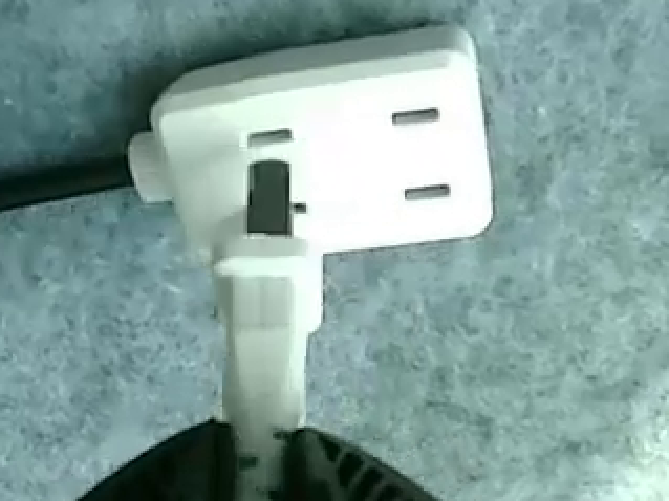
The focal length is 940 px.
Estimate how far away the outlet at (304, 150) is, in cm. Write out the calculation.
Physical size ≈ 5.1 cm
Edges: (134, 173), (483, 127)
Size in the image = √((483 − 134)² + (173 − 127)²) = 352 px
Depth = focal length × physical size ÷ size in the image = 940 × 5.1 ÷ 352 = 13.6 cm
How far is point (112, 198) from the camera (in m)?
0.147
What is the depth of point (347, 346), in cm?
15.2
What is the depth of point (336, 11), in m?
0.129
